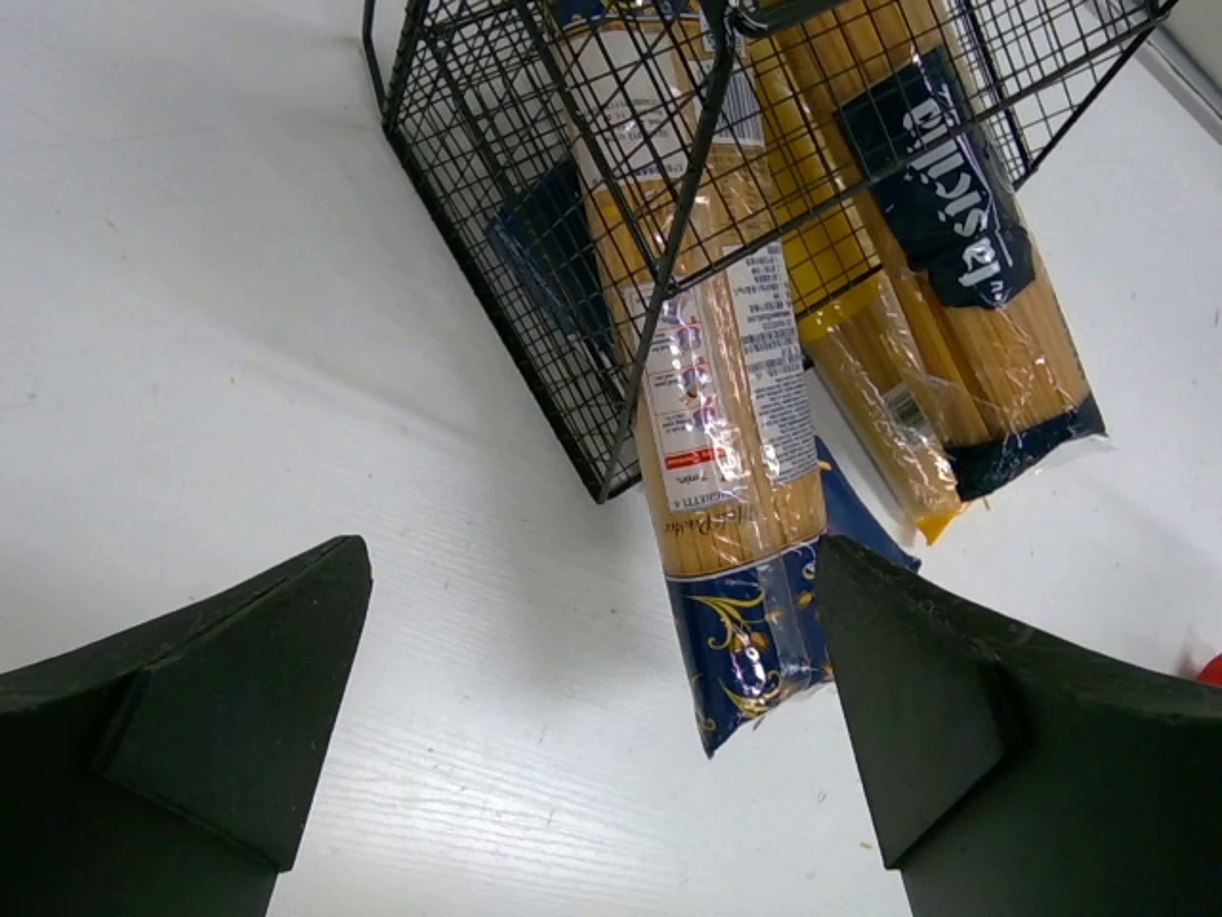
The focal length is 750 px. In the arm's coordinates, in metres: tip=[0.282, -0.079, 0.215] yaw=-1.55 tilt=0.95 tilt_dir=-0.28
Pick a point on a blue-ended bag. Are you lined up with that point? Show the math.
Blue-ended bag: at (736, 497)
Where the gripper would land if lowered straight down: (429, 506)
Offset right in the picture ≈ 0.088 m
Offset up in the picture ≈ 0.006 m
Picture right, in the arm's axes = (cos(yaw), sin(yaw)) = (cos(-1.55), sin(-1.55)) = (0.021, -1.000)
Picture up, in the arm's axes = (-sin(yaw), cos(yaw)) = (1.000, 0.021)
Move = offset right × picture right + offset up × picture up = 0.088 × (0.021, -1.000) + 0.006 × (1.000, 0.021) = (0.008, -0.088) m
Target = tip + move = (0.282, -0.079) + (0.008, -0.088) = (0.290, -0.167) m
Length of the move = √(0.008² + (-0.088)²) = 0.088 m
Lined up (within 0.02 m)? 0.088 ≥ 0.02, so no
